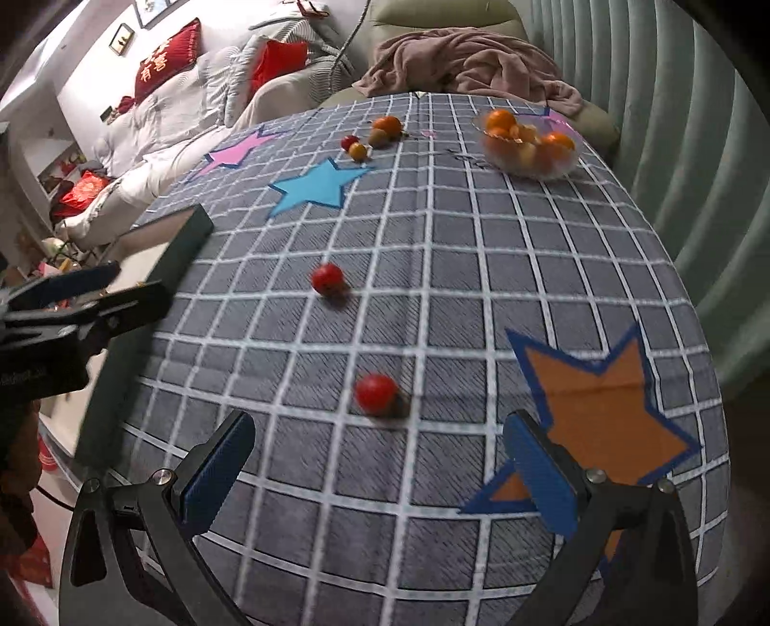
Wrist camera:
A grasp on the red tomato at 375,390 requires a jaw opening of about 0.8 in.
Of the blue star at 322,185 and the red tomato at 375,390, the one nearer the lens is the red tomato.
